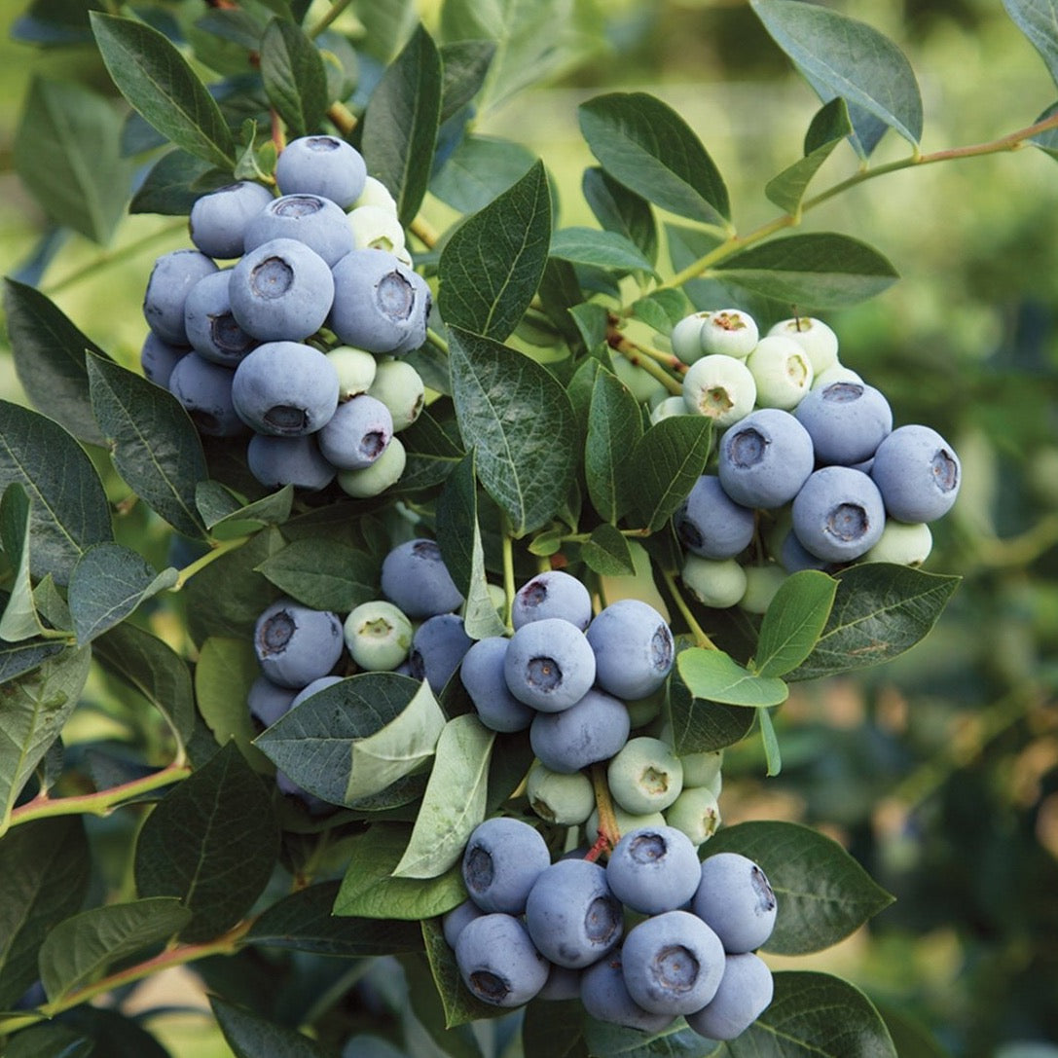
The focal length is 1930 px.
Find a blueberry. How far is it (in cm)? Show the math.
Position in the image: (303, 226)
Edges: (251, 220), (351, 232)
Apparent span = sqrt((351 - 251)**2 + (232 - 220)**2) = 101 px
Real span ~ 1.6 cm
Depth = focal length * real span / apparent span = 1930 * 1.6 / 101 = 30.6 cm
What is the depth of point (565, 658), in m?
0.292
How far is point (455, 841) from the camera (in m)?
0.298
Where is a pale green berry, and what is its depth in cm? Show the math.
Position in the image: (644, 776)
Edges: (627, 811), (663, 742)
Apparent span = sqrt((663 - 627)**2 + (811 - 742)**2) = 78 px
Real span ~ 1.2 cm
Depth = focal length * real span / apparent span = 1930 * 1.2 / 78 = 29.7 cm
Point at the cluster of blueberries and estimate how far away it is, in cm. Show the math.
Position in the image: (296, 323)
Edges: (287, 145), (315, 488)
Apparent span = sqrt((315 - 287)**2 + (488 - 145)**2) = 344 px
Real span ~ 5.5 cm
Depth = focal length * real span / apparent span = 1930 * 5.5 / 344 = 30.9 cm
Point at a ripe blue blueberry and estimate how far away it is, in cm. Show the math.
Position in the image: (573, 913)
Edges: (567, 859), (580, 968)
Apparent span = sqrt((580 - 567)**2 + (968 - 859)**2) = 110 px
Real span ~ 1.6 cm
Depth = focal length * real span / apparent span = 1930 * 1.6 / 110 = 28.1 cm
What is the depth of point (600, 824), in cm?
30.4
